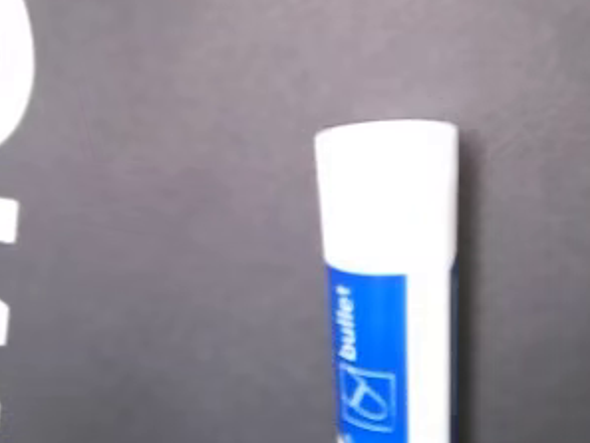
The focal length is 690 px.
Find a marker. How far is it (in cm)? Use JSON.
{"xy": [386, 171], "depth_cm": 8.6}
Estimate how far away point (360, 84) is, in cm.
9.9
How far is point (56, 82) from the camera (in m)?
0.111
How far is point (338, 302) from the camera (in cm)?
9.5
